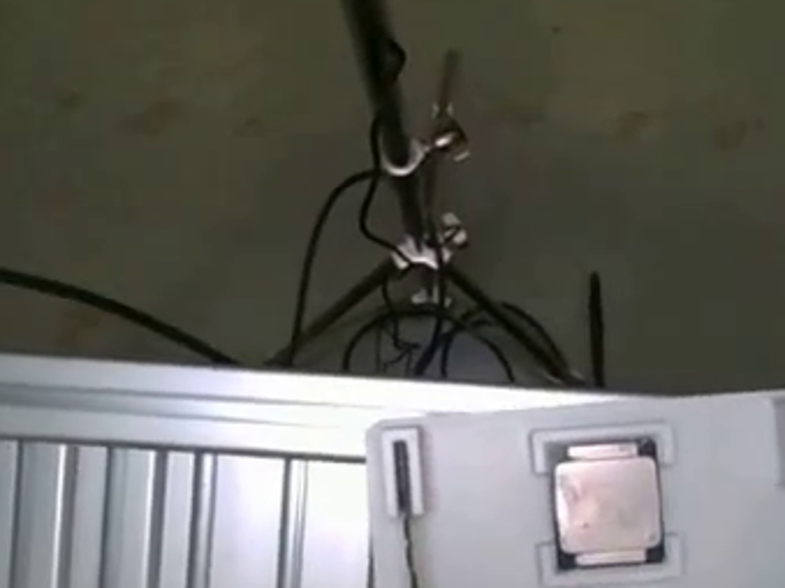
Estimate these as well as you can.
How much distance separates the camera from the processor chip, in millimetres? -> 373
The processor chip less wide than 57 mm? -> Yes.
